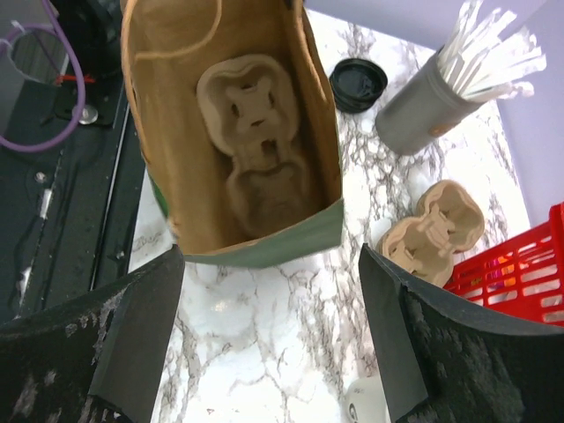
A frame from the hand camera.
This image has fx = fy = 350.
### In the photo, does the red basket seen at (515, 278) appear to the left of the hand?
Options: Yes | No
No

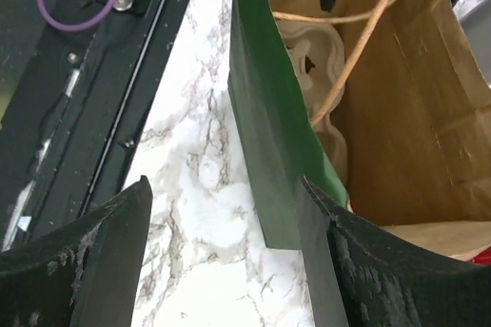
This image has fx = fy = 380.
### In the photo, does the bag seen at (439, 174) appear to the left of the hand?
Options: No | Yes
No

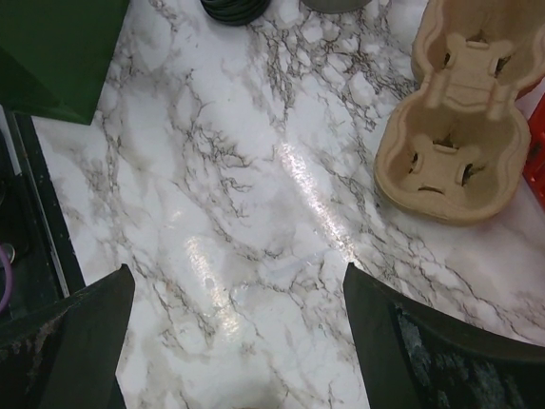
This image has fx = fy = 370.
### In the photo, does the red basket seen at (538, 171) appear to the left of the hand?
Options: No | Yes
No

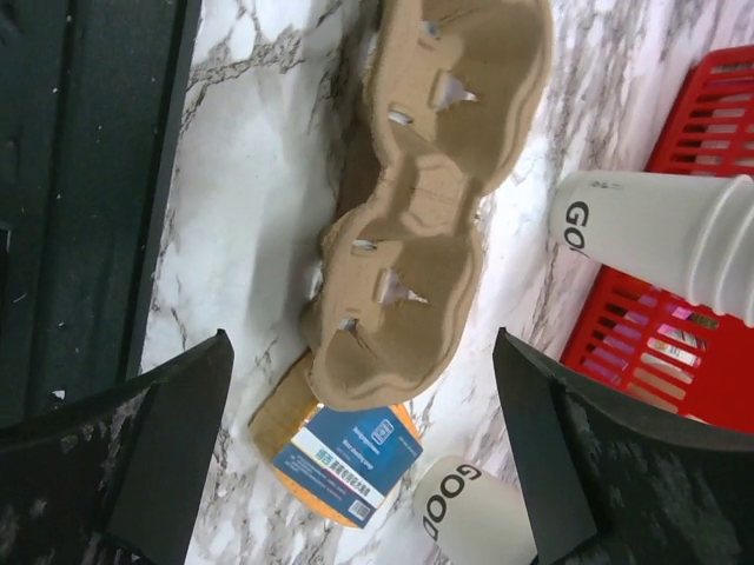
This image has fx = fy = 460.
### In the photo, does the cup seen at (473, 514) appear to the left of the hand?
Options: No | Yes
No

